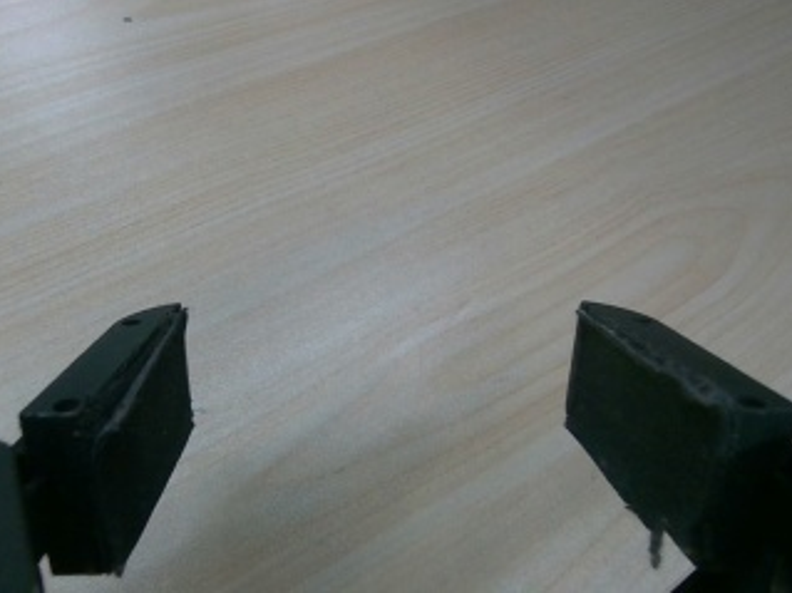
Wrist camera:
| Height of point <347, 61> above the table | 0 millimeters |
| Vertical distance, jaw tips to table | 32 millimeters |
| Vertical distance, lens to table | 134 millimeters |
